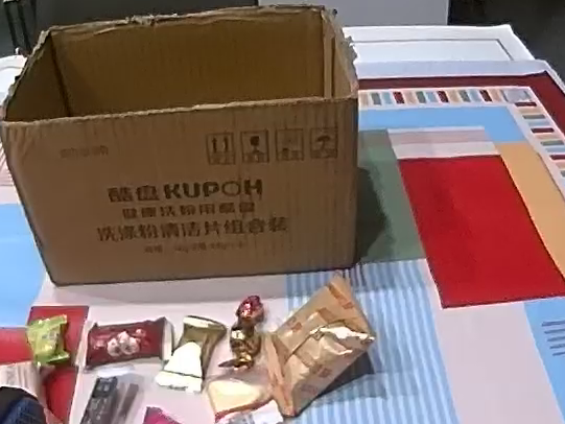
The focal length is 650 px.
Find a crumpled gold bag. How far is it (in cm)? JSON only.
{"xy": [316, 345], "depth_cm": 37.3}
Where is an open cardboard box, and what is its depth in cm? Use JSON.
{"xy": [186, 181], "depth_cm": 40.6}
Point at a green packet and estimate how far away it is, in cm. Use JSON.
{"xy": [47, 342], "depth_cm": 40.2}
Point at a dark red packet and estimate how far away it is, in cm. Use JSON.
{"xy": [122, 345], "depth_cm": 40.1}
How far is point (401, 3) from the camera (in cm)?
154.7
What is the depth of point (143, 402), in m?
0.38
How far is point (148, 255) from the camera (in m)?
0.45
